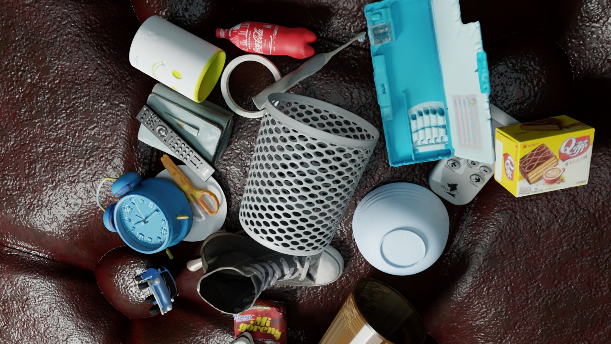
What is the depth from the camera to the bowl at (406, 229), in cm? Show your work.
Edge pixels: (352, 229), (449, 229)
True size across the view ≈ 14.6 cm
Size in the image = 449 − 352 = 97 px
Focal length ≈ 440 px
Depth = focal length × true size / size in the image = 440 × 14.6 / 97 = 66.2 cm
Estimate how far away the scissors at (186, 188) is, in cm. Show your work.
Edge pixels: (160, 160), (219, 208)
True size across the view ≈ 12.2 cm
Size in the image = √((219 − 160)² + (208 − 160)²) = 76 px
Depth = focal length × true size / size in the image = 440 × 12.2 / 76 = 70.6 cm
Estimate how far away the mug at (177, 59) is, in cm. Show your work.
Edge pixels: (134, 35), (217, 81)
True size across the view ≈ 13.4 cm
Size in the image = √((217 − 134)² + (81 − 35)²) = 95 px
Depth = focal length × true size / size in the image = 440 × 13.4 / 95 = 62.1 cm
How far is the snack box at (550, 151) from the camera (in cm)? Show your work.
Edge pixels: (495, 154), (591, 154)
True size across the view ≈ 13.2 cm
Size in the image = 591 − 495 = 96 px
Depth = focal length × true size / size in the image = 440 × 13.2 / 96 = 60.5 cm
